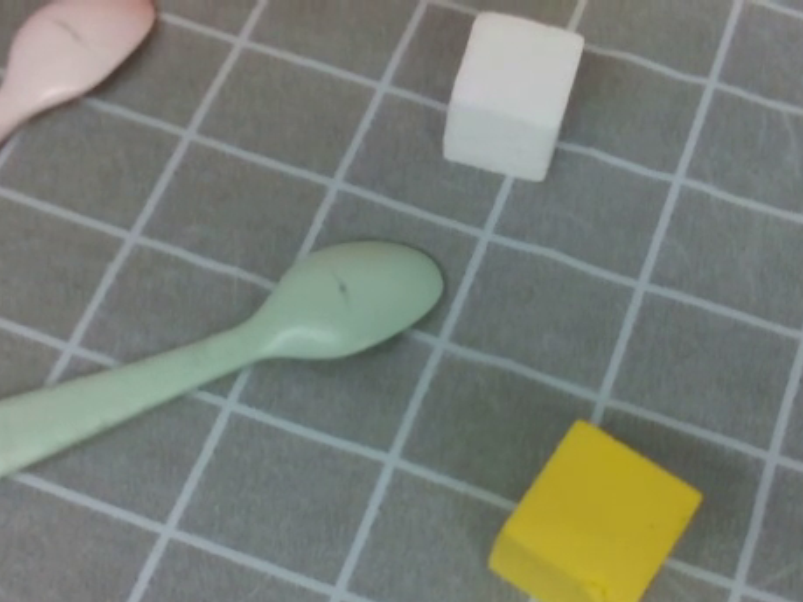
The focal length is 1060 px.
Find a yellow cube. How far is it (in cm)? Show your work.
Position in the image: (595, 527)
Endpoints: (531, 488), (656, 572)
Size in pixels = sqrt((656 - 531)^2 + (572 - 488)^2) = 151 px
True size: about 3.4 cm
Distance = focal length * true size / size in pixels = 1060 * 3.4 / 151 = 23.9 cm
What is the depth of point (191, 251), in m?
0.313
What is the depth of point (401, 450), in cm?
29.1
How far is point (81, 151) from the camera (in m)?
0.325
